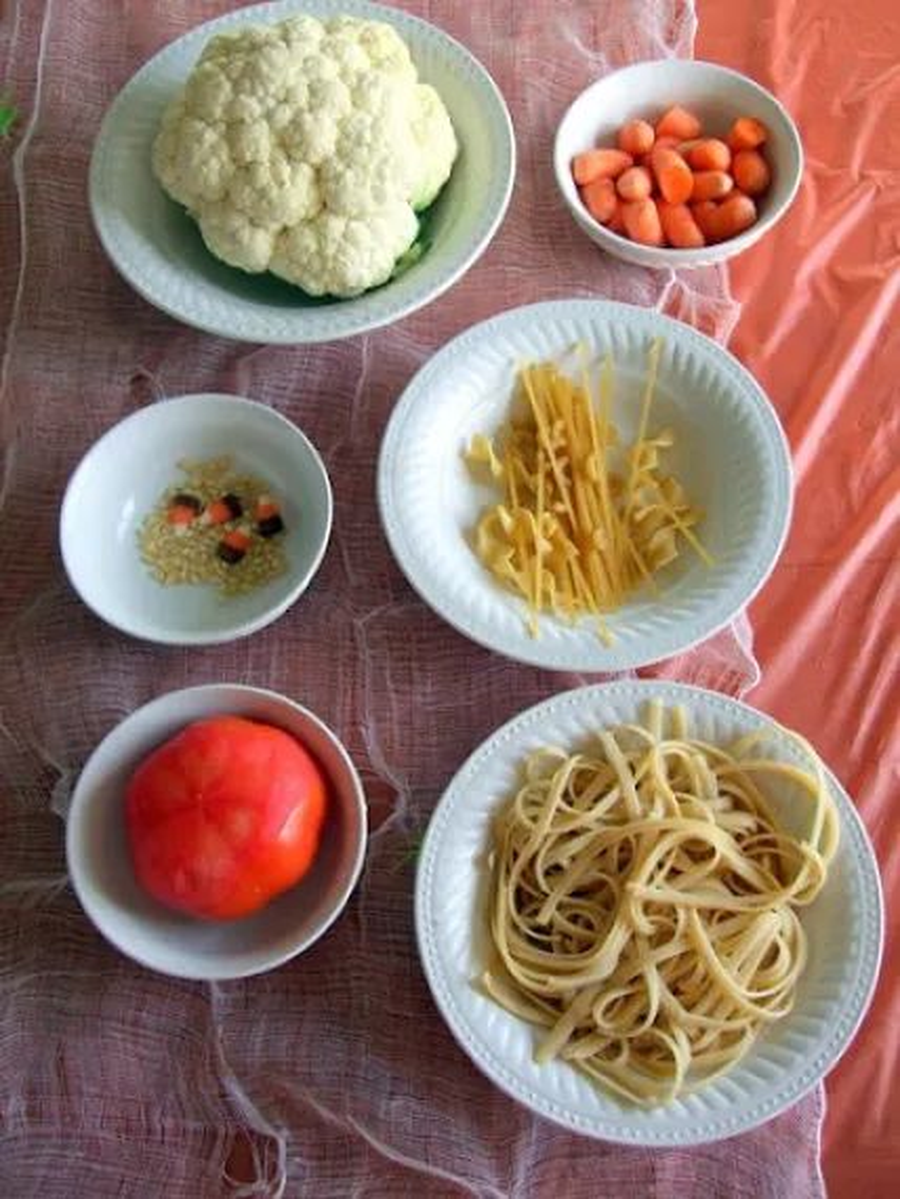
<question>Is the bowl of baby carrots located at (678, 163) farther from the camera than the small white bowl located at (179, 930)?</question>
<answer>Yes</answer>
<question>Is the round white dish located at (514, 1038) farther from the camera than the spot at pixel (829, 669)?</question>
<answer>No</answer>
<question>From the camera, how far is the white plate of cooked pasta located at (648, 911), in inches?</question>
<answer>32.7 in</answer>
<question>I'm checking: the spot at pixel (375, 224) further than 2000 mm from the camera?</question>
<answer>No</answer>
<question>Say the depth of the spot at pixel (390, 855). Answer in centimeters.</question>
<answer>86.5 cm</answer>
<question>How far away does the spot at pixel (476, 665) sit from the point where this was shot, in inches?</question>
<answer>35.5 in</answer>
